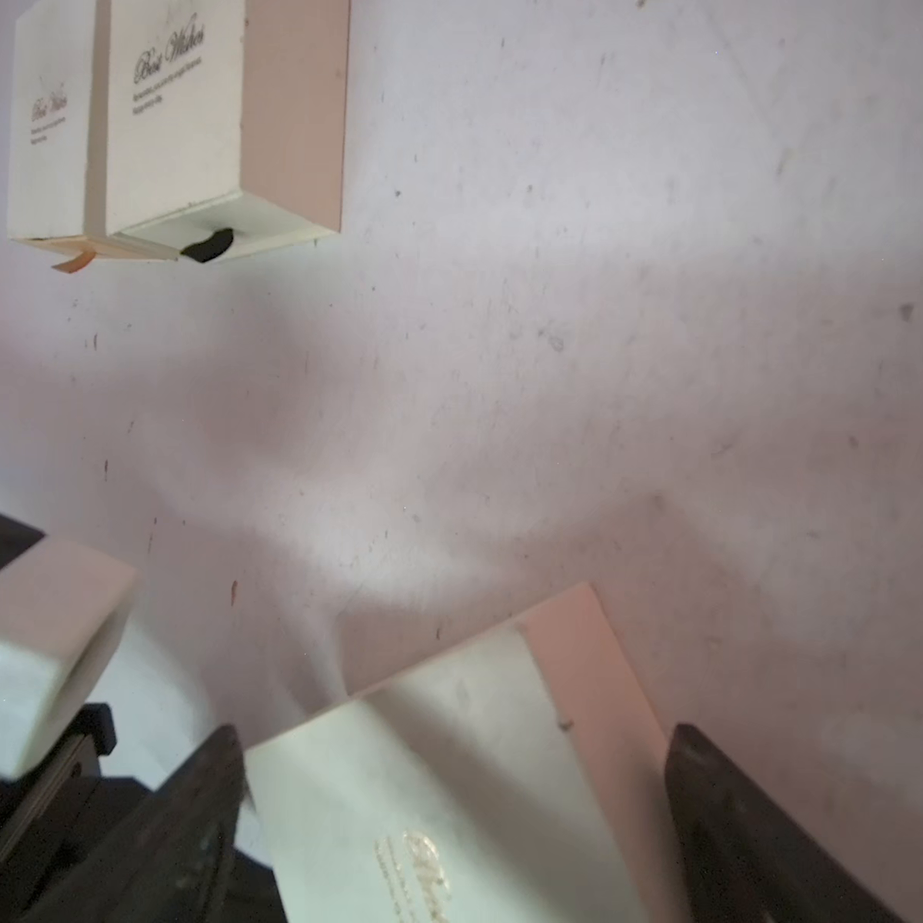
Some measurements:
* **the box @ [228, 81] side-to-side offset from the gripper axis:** Left by 64 millimeters.
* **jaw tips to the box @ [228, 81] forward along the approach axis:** 109 millimeters.
